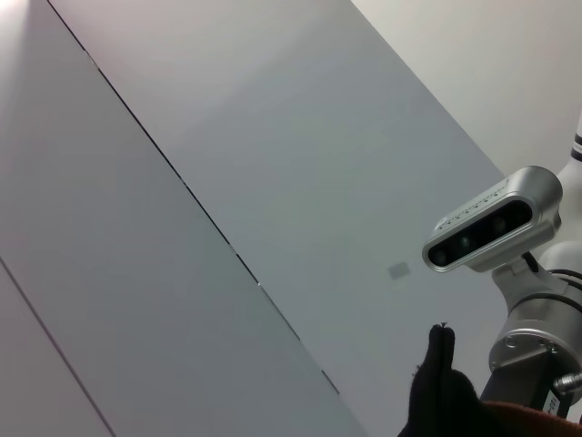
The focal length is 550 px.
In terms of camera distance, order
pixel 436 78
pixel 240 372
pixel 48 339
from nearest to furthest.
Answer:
pixel 48 339 → pixel 240 372 → pixel 436 78

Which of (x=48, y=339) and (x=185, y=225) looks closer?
(x=48, y=339)

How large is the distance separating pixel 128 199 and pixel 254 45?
32.1 cm

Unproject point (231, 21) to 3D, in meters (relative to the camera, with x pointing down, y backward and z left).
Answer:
(-0.324, -0.904, 0.087)

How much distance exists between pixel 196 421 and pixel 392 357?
33.8cm

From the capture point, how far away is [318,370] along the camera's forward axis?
0.88 metres

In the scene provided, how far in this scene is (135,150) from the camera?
0.89 meters

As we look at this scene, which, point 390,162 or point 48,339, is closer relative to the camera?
point 48,339

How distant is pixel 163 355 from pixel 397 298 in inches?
14.33

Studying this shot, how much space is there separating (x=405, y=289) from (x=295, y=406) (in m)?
0.23

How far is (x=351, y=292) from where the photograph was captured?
2.816 ft

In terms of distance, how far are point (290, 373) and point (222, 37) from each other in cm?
54.4

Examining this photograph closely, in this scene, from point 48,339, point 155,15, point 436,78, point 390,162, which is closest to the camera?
point 48,339

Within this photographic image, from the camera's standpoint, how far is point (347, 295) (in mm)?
860

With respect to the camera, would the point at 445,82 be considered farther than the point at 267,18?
Yes

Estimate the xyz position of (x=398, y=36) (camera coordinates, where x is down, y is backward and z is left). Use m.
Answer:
(-0.395, -1.194, -0.244)

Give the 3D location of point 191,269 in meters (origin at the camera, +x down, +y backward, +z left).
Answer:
(0.070, -0.799, 0.135)

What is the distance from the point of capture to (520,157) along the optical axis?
3.724ft

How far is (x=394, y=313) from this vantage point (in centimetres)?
83.8

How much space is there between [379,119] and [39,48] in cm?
53.9

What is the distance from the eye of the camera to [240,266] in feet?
2.96

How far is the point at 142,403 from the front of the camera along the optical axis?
0.59 metres

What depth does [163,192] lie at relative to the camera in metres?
0.87
